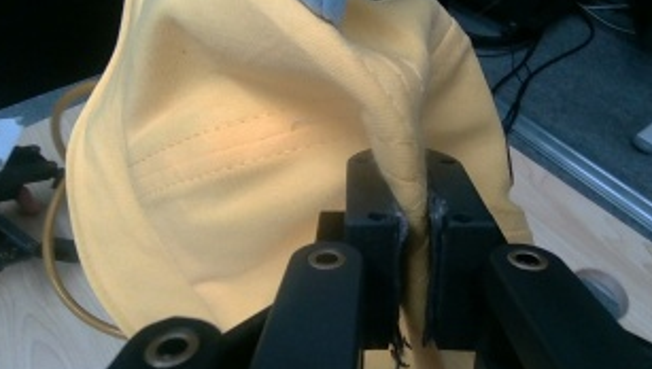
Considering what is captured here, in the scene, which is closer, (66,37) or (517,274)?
(517,274)

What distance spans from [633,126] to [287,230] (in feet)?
4.84

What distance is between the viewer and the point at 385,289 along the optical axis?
0.264 feet

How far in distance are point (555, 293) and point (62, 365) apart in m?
0.42

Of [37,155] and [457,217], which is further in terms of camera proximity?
[37,155]

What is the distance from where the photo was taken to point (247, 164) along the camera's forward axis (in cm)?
13.0

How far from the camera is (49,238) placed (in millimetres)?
419

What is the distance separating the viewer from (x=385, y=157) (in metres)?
0.09

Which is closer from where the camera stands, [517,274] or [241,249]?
[517,274]

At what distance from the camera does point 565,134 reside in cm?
128.0

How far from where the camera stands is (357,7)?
12.1cm

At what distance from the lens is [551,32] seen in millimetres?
1589

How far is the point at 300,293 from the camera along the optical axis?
2.55 inches

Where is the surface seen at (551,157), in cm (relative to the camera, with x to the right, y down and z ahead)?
(61.9, -7.3, 122.9)

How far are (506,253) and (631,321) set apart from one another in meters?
0.39

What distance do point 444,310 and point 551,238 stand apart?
39.2cm

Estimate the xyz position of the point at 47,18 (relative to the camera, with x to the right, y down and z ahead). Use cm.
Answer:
(-71.5, -43.1, 121.1)

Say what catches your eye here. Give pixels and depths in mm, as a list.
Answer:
- soft yellow hat (224, 145): 132 mm
